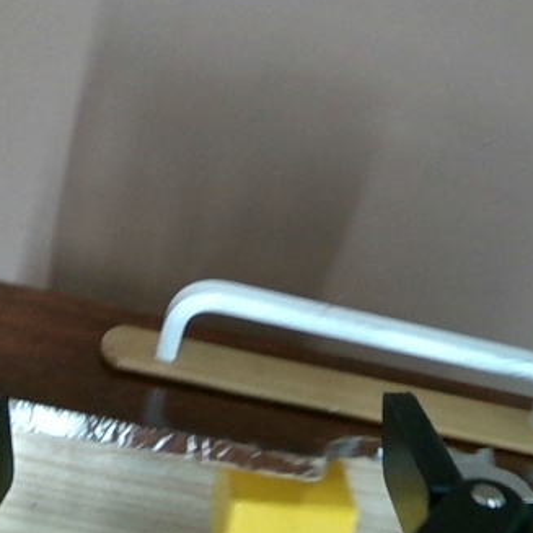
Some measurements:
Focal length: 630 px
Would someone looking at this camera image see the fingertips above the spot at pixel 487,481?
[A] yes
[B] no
A
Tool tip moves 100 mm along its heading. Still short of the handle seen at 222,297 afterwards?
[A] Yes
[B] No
B
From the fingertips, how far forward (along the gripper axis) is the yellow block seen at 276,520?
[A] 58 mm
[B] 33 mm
A
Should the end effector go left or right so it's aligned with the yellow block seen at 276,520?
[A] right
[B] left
A
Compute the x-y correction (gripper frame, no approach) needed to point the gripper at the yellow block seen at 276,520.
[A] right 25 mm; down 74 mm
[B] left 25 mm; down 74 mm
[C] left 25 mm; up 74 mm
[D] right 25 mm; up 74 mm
A
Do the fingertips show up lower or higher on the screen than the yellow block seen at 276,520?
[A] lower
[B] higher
B
